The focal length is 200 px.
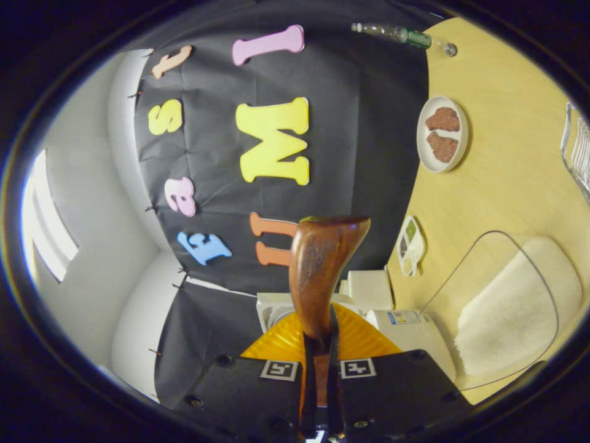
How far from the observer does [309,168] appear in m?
0.666

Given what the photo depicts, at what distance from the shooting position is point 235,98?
58.4 centimetres

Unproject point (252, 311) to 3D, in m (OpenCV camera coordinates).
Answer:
(-0.251, 0.573, 0.997)

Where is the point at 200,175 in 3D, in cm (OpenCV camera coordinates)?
(-43.6, -23.9, 81.0)

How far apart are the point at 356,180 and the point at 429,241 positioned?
1.076ft

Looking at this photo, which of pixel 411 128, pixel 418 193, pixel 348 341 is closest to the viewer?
pixel 348 341

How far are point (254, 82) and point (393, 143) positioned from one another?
54.6 cm

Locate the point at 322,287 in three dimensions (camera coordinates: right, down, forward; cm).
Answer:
(1.2, 3.3, 8.4)

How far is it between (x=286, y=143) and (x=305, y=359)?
26.97 inches

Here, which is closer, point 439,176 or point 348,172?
point 439,176

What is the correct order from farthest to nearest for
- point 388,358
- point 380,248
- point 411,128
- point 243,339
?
point 243,339 → point 380,248 → point 411,128 → point 388,358

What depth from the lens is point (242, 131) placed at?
0.657 meters

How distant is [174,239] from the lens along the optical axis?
1.087 metres

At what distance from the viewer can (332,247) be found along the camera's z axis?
7.8cm

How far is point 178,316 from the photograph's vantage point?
1001 mm

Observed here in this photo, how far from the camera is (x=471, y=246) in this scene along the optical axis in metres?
0.274

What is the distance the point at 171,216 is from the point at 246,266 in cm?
55.3

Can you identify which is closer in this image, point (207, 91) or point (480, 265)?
point (480, 265)

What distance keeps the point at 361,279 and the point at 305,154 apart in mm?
530

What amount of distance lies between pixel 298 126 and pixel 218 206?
1.773ft

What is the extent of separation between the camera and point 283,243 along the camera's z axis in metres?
0.878

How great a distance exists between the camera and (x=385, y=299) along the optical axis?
54.5 cm

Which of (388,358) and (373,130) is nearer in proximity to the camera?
(388,358)
